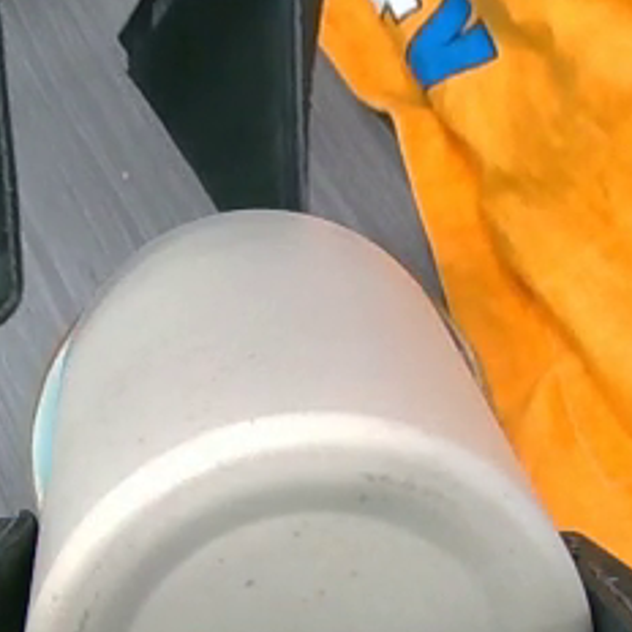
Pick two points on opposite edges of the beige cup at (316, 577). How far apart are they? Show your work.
Physical size ≈ 5.7 cm
Endpoints: (39, 560), (580, 594)
Apparent size = sqrt((580 - 39)^2 + (594 - 560)^2) = 542 px
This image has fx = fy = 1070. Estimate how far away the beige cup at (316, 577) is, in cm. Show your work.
Distance = focal length * physical size / apparent size = 1070 * 5.7 / 542 = 11.3 cm
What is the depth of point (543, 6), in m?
0.46
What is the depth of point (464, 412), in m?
0.12
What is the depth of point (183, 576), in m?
0.11
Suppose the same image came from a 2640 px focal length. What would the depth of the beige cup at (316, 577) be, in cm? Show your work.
Distance = focal length * physical size / apparent size = 2640 * 5.7 / 542 = 27.8 cm
